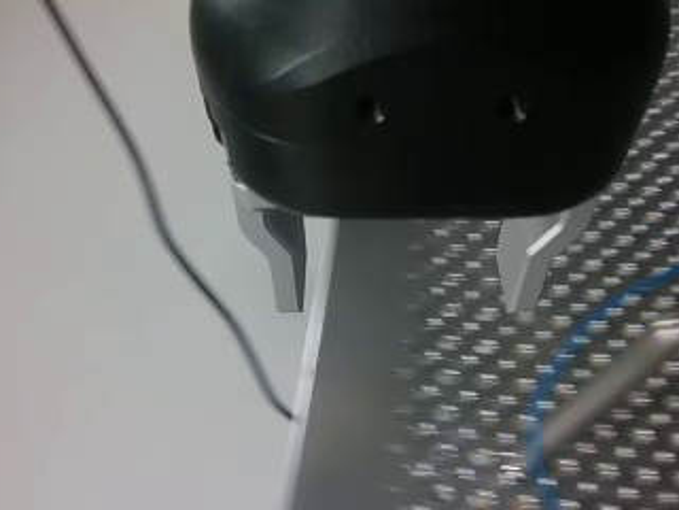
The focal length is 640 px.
Operator: Could you estimate how far the surface at (183, 49) is from the camera? Reply in plain English.
Robot: About 46.5 centimetres from the camera.
Operator: Determine the additional camera distance of the surface at (160, 147) over the surface at (109, 411). Reply in plain English.
Robot: The surface at (160, 147) is farther by 8.2 centimetres.
Operator: Say which is nearer to the lens: the surface at (134, 211) or the surface at (677, 440). Reply in plain English.
Robot: It looks like the surface at (677, 440) is nearer.
Operator: What's the camera's distance to the surface at (145, 145)? Reply in plain English.
Robot: Estimated at 41.5 centimetres.
Operator: Where along the depth axis is the surface at (329, 264), counting from the camera? Reply in plain English.
Robot: About 37.2 centimetres.
